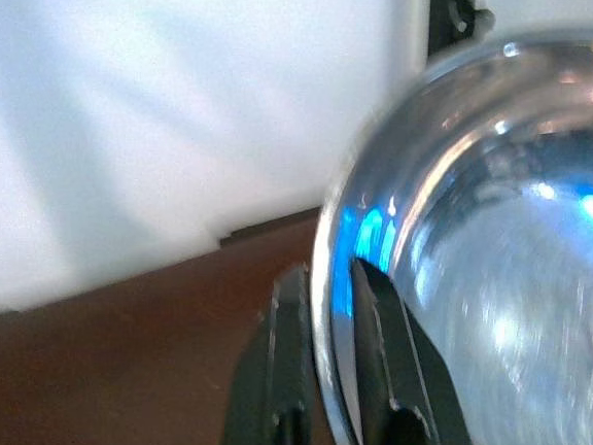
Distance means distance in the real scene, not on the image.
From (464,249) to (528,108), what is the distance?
5.2 cm

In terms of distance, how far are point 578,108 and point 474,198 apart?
0.046m

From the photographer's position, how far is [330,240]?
96 mm

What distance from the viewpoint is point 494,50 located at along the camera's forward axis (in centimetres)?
12.0

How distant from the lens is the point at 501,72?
127 mm

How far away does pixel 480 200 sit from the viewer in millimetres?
143

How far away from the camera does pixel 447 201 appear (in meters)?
0.139

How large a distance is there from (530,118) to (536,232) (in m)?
0.038

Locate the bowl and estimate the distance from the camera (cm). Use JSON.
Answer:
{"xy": [497, 262], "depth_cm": 13.5}

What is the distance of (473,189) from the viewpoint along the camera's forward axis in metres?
0.142

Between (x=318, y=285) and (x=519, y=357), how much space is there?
0.073 meters

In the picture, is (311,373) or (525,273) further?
(525,273)

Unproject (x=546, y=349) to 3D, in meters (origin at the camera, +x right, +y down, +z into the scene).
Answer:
(0.074, 0.038, 0.124)

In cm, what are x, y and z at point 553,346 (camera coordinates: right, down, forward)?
(7.6, 3.7, 12.5)

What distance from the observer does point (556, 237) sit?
5.50 inches

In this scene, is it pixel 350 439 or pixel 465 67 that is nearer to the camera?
pixel 350 439

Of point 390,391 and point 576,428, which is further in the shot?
point 576,428

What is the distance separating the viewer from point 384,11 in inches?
28.97
